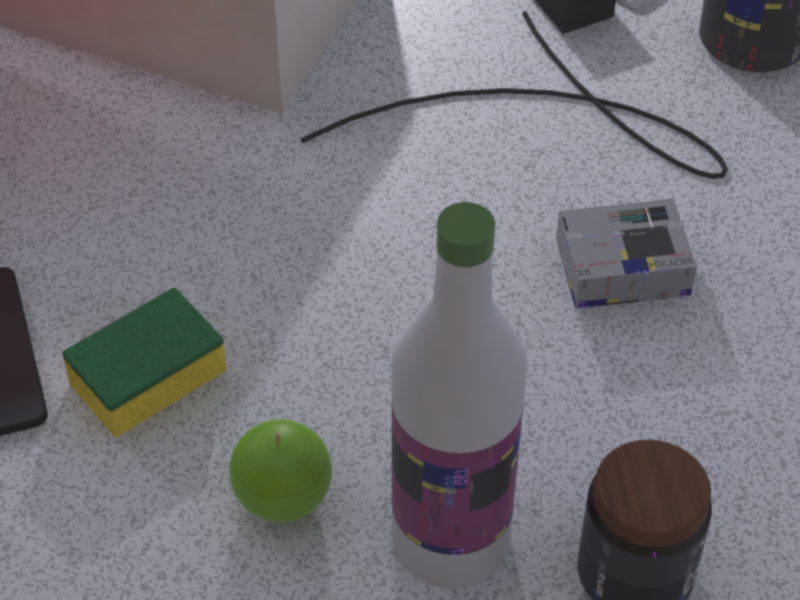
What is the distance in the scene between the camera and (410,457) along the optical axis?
102.2 centimetres

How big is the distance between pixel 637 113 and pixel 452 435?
476 mm

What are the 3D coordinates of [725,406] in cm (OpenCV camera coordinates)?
(22.1, 7.2, 120.4)

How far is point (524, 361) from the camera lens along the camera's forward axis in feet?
3.244

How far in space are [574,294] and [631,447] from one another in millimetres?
212

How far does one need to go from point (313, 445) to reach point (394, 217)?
0.828ft

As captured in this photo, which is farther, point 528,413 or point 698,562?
point 528,413

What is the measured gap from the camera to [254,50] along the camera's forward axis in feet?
4.394

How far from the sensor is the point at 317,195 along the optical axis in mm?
1325

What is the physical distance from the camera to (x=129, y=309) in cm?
125.6

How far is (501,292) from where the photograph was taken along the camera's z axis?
1.267 meters

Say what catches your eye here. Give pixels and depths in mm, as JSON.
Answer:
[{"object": "bottle", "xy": [457, 414], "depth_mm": 970}]

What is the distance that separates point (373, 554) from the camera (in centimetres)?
112.9

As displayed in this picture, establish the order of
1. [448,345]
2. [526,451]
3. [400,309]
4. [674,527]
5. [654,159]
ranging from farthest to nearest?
1. [654,159]
2. [400,309]
3. [526,451]
4. [674,527]
5. [448,345]

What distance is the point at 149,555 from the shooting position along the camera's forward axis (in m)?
1.128

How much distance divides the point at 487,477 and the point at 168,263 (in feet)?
1.185

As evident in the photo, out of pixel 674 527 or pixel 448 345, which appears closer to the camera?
pixel 448 345

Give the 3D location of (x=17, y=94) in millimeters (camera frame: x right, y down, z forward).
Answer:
(-300, -161, 1392)
